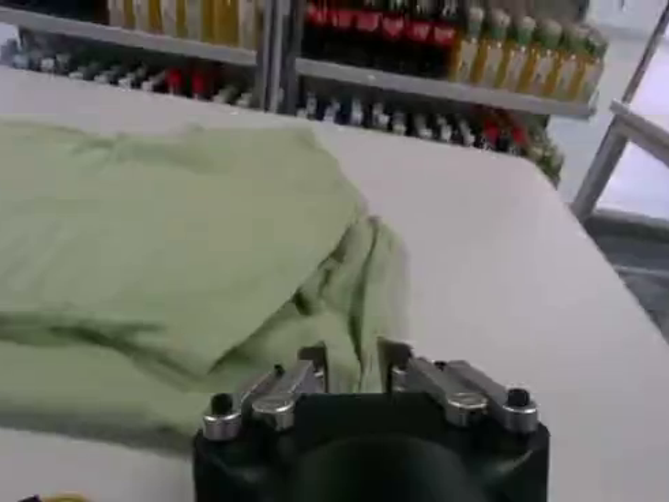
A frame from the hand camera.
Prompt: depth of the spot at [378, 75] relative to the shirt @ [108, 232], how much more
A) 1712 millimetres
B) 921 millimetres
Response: B

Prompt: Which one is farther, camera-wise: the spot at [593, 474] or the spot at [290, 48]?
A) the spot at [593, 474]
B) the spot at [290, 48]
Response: B

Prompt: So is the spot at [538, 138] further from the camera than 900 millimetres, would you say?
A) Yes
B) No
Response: A

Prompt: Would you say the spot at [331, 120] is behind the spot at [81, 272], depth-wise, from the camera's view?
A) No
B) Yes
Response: B

